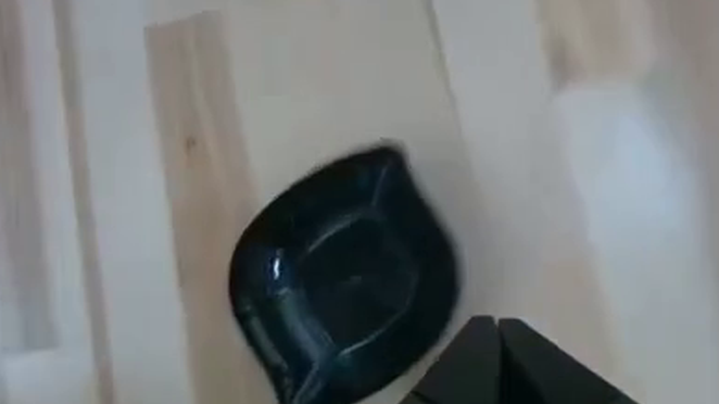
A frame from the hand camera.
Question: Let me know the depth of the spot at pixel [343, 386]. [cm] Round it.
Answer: It's roughly 23 centimeters from the lens.

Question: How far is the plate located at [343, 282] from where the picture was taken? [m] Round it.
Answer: 0.23 meters, roughly.

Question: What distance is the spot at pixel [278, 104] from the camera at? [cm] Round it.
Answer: Roughly 28 centimeters from the viewpoint.

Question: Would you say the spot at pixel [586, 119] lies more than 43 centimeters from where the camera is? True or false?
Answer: false

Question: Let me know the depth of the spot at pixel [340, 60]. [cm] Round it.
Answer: I'd say 28 centimeters.

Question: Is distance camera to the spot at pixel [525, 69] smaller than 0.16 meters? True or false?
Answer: false

